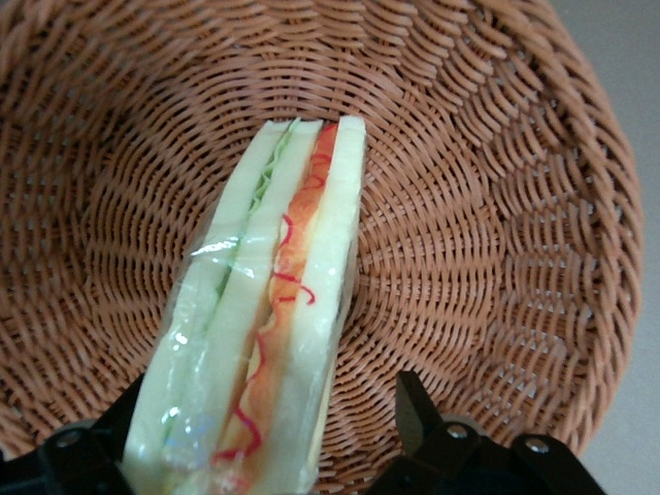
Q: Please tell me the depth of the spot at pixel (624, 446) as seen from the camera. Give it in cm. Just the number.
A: 22.7
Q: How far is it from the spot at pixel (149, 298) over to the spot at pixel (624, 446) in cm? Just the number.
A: 27.9
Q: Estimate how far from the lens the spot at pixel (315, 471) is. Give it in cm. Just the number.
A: 10.5
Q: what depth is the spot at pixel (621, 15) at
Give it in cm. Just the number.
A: 18.9
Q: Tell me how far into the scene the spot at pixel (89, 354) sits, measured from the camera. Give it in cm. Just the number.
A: 21.4
